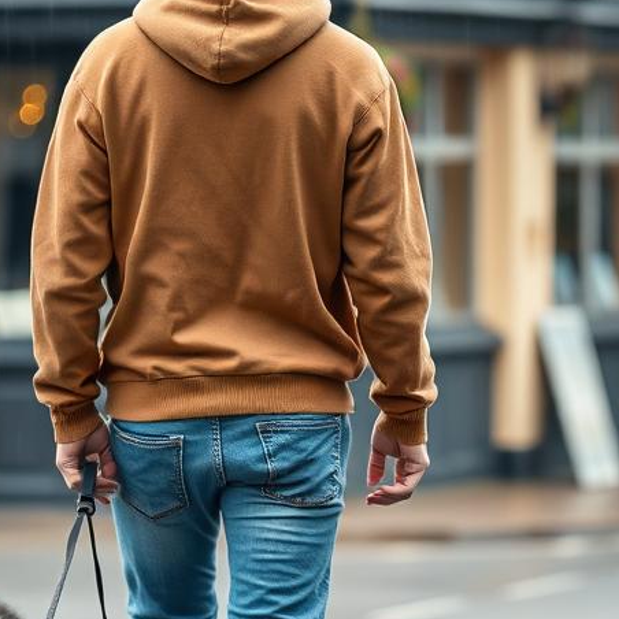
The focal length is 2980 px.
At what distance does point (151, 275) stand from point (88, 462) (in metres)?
0.37

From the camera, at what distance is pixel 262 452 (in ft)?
18.0

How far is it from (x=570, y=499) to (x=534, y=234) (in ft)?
7.68

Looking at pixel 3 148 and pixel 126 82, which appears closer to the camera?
pixel 126 82

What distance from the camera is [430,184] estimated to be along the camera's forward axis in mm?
20251

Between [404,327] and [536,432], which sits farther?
[536,432]

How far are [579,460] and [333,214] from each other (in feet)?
49.0

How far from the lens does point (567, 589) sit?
1453 centimetres

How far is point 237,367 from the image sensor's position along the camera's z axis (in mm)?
5474

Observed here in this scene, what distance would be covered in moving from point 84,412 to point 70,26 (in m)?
12.8

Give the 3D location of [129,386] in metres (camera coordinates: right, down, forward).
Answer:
(-0.34, 0.14, 5.58)

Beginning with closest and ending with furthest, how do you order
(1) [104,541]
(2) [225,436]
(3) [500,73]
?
(2) [225,436]
(1) [104,541]
(3) [500,73]

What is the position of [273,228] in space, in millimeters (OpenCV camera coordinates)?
(-67, -151, 5518)

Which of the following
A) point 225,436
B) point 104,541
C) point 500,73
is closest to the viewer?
point 225,436

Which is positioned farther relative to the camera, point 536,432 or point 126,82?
point 536,432

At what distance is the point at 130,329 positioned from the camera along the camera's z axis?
5592 millimetres

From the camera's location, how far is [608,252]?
73.5ft

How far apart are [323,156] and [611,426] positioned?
16010 mm

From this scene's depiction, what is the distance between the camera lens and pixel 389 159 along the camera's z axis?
552 centimetres

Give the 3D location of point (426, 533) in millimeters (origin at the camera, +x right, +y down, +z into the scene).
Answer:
(671, 1283, 17098)

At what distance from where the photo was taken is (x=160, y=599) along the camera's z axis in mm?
5595

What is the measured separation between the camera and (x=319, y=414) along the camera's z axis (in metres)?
5.53

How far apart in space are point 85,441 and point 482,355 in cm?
1494
